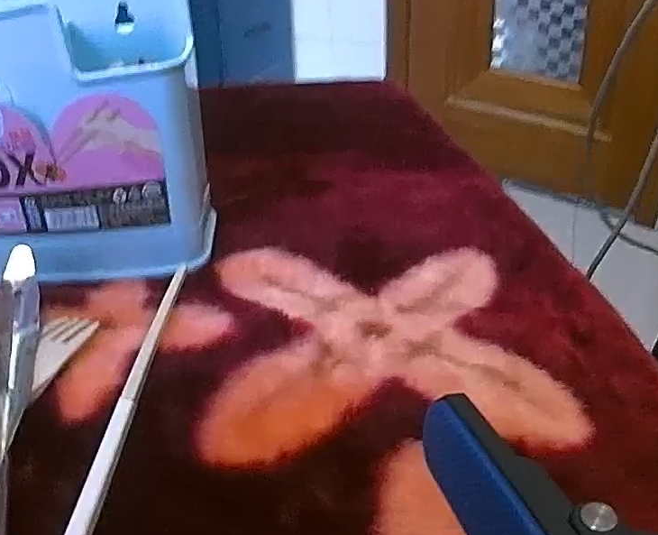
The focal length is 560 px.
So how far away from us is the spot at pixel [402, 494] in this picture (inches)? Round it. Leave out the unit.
6
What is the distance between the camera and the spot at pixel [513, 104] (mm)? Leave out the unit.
1448
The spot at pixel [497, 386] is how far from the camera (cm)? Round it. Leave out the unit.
20
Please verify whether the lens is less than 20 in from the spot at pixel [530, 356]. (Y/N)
Y.
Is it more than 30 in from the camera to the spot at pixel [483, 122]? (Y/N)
Y.
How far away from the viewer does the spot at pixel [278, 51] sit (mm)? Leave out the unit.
1525
